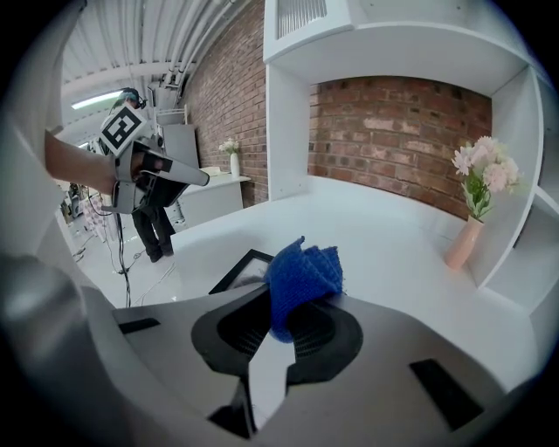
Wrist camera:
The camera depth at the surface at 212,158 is 62 inches.
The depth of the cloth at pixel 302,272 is 3 inches.
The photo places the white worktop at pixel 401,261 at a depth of 9 inches.
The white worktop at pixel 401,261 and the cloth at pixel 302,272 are 11 inches apart.
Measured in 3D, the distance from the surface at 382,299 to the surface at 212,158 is 80 inches.
